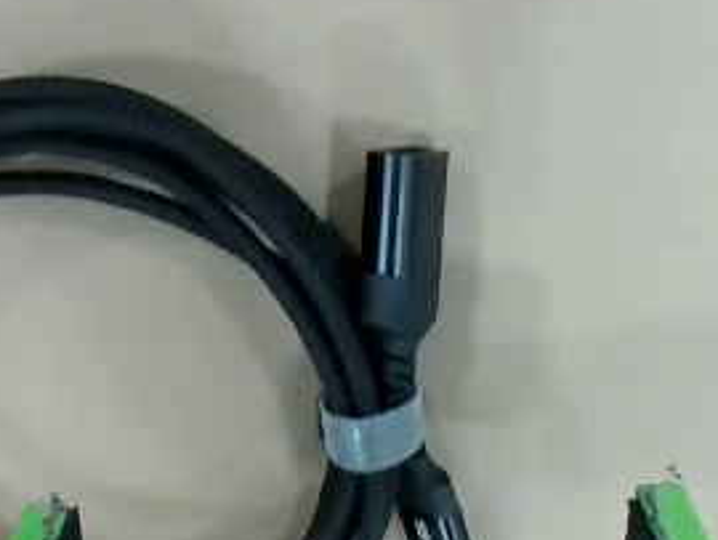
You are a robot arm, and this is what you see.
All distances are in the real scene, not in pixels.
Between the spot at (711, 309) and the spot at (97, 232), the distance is 121 millimetres.
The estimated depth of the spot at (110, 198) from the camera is 166 millimetres.
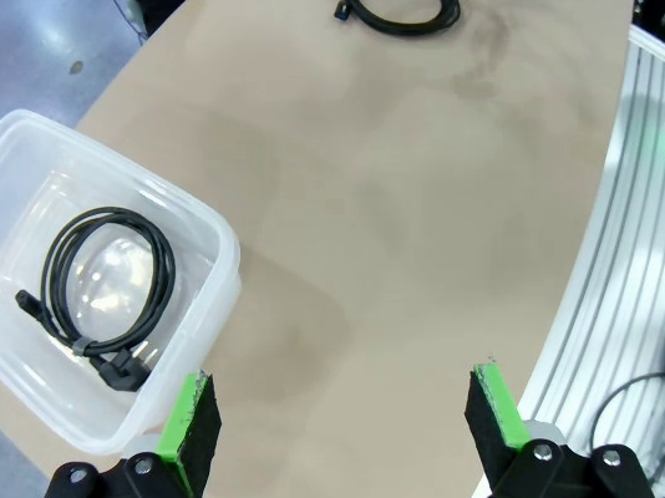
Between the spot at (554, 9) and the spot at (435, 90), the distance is 268 millimetres.
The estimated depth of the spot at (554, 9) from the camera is 536 millimetres.
